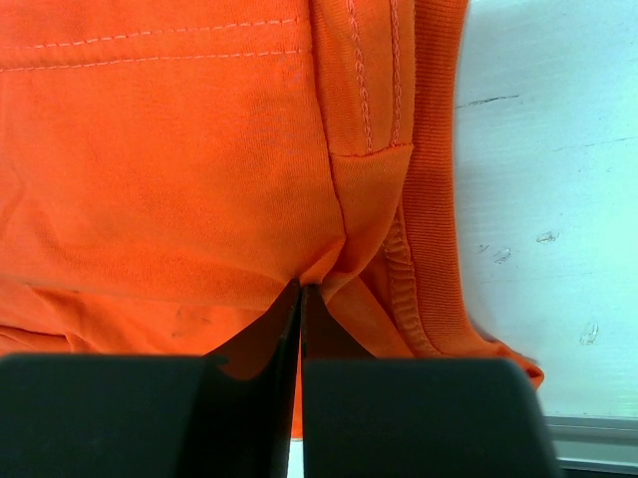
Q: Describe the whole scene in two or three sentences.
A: A bright orange garment with stitched seams and a ribbed band lies on a pale, scuffed surface. The dark jaws of a gripper reach in from the bottom, with their tips meeting at a fold in the fabric.
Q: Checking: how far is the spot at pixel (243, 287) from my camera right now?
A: 15.2 centimeters
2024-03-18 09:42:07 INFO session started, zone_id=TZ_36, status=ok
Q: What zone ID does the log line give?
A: The log line gives the zone ID as TZ_36.
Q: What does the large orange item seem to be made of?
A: It seems to be made of soft knitted fabric.
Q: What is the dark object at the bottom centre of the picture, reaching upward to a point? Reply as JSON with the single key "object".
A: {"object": "gripper"}
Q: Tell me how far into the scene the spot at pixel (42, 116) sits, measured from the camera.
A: 12.7 centimeters
